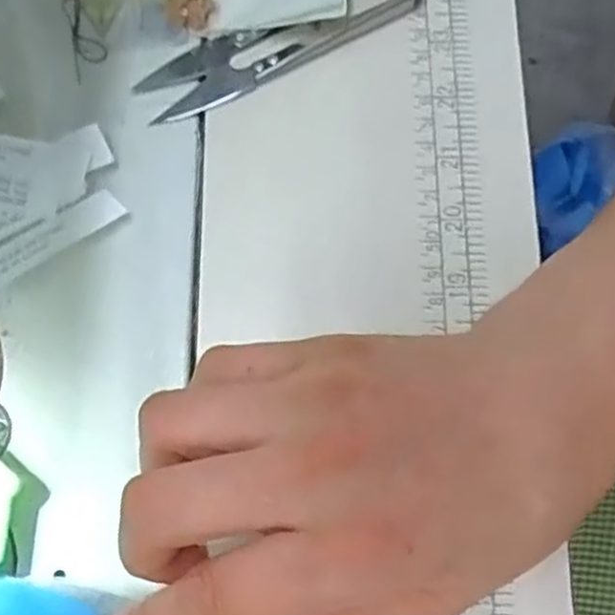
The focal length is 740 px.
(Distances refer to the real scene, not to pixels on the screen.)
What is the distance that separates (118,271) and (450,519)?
0.147 m

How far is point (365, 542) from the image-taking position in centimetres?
17.9

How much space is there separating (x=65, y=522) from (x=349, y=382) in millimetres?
108

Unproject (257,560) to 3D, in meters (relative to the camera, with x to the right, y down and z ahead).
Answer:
(-0.013, 0.066, 0.189)

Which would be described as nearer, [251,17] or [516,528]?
[516,528]

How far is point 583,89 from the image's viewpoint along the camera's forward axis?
1159mm

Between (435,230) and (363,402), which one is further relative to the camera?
(435,230)

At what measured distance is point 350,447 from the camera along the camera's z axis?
190 millimetres

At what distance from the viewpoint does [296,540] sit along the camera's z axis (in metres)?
0.188

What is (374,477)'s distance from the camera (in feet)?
0.607

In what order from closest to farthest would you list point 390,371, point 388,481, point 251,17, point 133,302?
1. point 388,481
2. point 390,371
3. point 133,302
4. point 251,17

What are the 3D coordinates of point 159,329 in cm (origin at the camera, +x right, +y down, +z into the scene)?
(-5.1, 0.8, 25.9)

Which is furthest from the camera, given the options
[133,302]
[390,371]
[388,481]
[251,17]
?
[251,17]

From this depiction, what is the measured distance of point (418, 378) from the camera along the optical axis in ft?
0.682

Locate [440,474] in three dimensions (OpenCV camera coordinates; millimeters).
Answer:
(35, 43, 189)

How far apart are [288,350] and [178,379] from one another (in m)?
0.055

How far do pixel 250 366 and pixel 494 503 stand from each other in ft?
0.255

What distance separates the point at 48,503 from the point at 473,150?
19.8 cm

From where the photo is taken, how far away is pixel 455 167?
282mm

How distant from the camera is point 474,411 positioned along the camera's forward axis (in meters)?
0.200

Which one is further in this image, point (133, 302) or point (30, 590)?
point (133, 302)

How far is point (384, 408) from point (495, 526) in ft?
0.140

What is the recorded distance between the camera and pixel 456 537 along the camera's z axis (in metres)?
0.186
